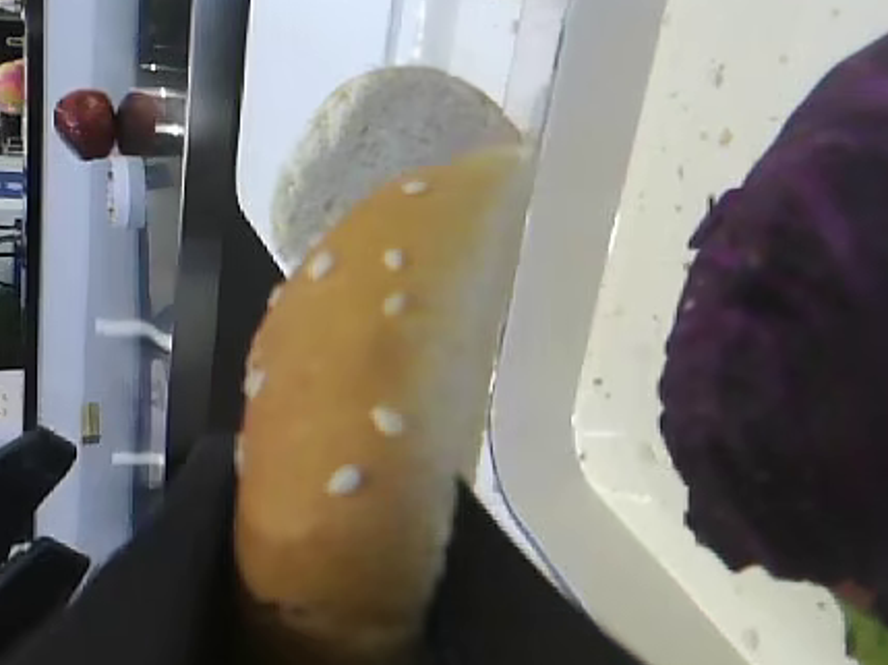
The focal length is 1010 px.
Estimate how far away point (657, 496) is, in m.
0.278
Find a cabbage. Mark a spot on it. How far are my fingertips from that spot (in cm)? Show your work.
Where the fingertips would meet: at (322, 513), depth ≈ 11.9 cm
Cabbage: at (822, 380), depth ≈ 16.0 cm
Ahead = object depth − fingertip depth = 16.0 − 11.9 = 4.1 cm
Right of the fingertips ≈ 7.8 cm
Down from the fingertips ≈ -1.0 cm
Straight-line distance = √(ahead² + right² + down²) = √(4.1² + 7.8² + (-1.0)²) = 8.9 cm
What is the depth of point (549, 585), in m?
0.085
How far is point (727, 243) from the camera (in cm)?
18.7
